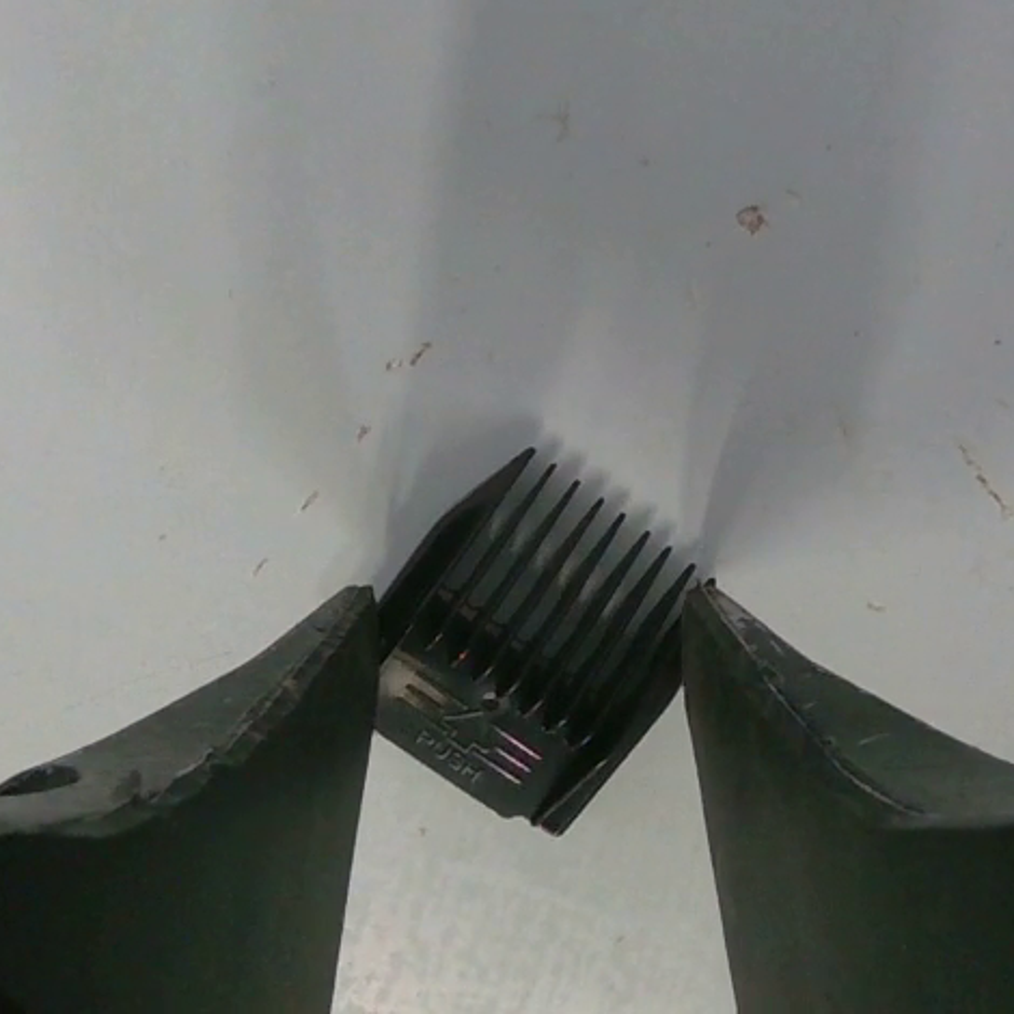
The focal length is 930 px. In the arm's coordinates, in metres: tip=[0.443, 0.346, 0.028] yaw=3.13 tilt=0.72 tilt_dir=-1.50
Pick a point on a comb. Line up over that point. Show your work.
Comb: at (529, 605)
Spot straight below the gripper: (530, 606)
Gap right in the image ≈ 0.000 m
Gap up in the image ≈ 0.000 m
Image right, in the arm's axes = (cos(yaw), sin(yaw)) = (cos(3.13), sin(3.13)) = (-1.000, 0.012)
Image up, in the arm's axes = (-sin(yaw), cos(yaw)) = (-0.012, -1.000)
Move = gap right × image right + gap up × image up = 0.000 × (-1.000, 0.012) + 0.000 × (-0.012, -1.000) = (0.000, 0.000) m
Goal = tip + move = (0.443, 0.346) + (0.000, 0.000) = (0.443, 0.346) m
Length of the move = √(0.000² + 0.000²) = 0.000 m
Already lined up (within 0.02 m)? 0.000 < 0.02, so yes
